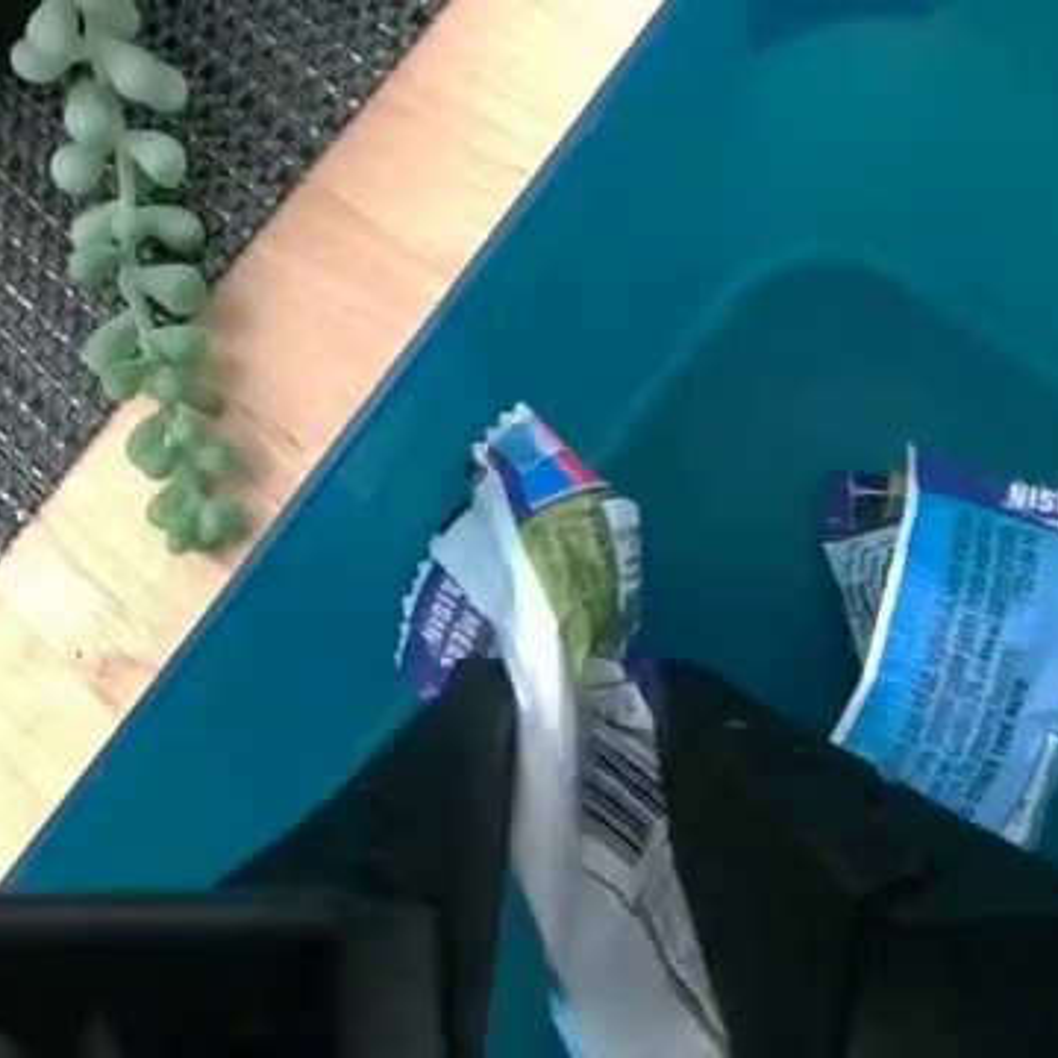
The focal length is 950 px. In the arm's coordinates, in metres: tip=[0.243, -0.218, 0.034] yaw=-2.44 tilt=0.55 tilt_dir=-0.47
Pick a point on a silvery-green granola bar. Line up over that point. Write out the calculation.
Silvery-green granola bar: at (559, 589)
Going straight down, the gripper lands at: (586, 695)
Error right in the image ≈ -0.002 m
Error up in the image ≈ 0.012 m
Image right, in the arm's axes = (cos(yaw), sin(yaw)) = (cos(-2.44), sin(-2.44)) = (-0.764, -0.645)
Image up, in the arm's axes = (-sin(yaw), cos(yaw)) = (0.645, -0.764)
Move = error right * image right + error up * image up = -0.002 * (-0.764, -0.645) + 0.012 * (0.645, -0.764) = (0.009, -0.008) m
New position = tip + move = (0.243, -0.218) + (0.009, -0.008) = (0.252, -0.226) m
Length of the move = sqrt(0.009^2 + (-0.008)^2) = 0.012 m
Lined up before moving (within 0.02 m)? 0.012 < 0.02, so yes
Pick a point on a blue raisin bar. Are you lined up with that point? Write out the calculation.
Blue raisin bar: at (1006, 662)
Going straight down, the gripper lands at: (586, 695)
Error right in the image ≈ 0.046 m
Error up in the image ≈ 0.005 m
Image right, in the arm's axes = (cos(yaw), sin(yaw)) = (cos(-2.44), sin(-2.44)) = (-0.764, -0.645)
Image up, in the arm's axes = (-sin(yaw), cos(yaw)) = (0.645, -0.764)
Move = error right * image right + error up * image up = 0.046 * (-0.764, -0.645) + 0.005 * (0.645, -0.764) = (-0.032, -0.033) m
New position = tip + move = (0.243, -0.218) + (-0.032, -0.033) = (0.211, -0.251) m
Length of the move = sqrt((-0.032)^2 + (-0.033)^2) = 0.046 m
Lined up (within 0.02 m)? 0.046 >= 0.02, so no
